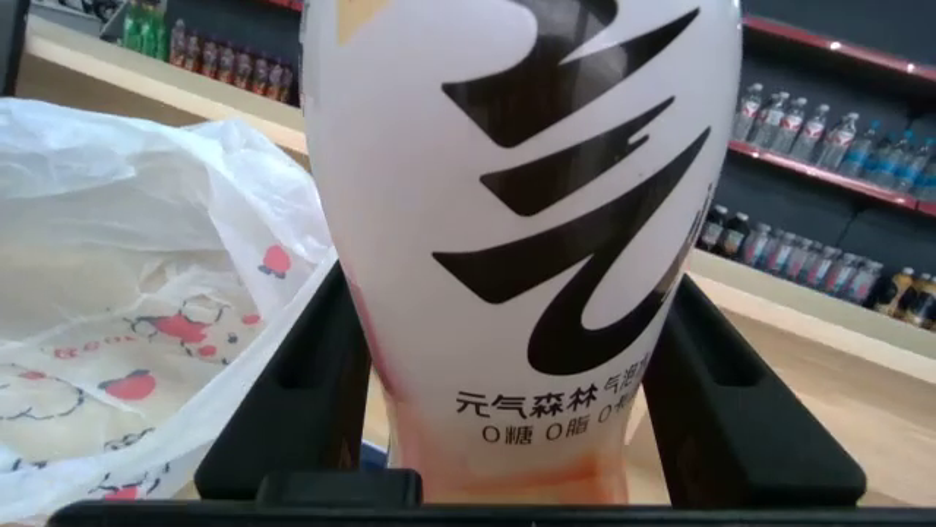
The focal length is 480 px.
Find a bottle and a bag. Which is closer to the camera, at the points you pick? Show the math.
Bottle: at (805, 145), depth ≈ 176.6 cm
Bag: at (167, 255), depth ≈ 47.1 cm
Depths: 47.1 < 176.6
Closer: bag
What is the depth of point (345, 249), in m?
0.076
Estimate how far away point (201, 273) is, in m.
0.478
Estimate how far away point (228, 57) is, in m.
1.837
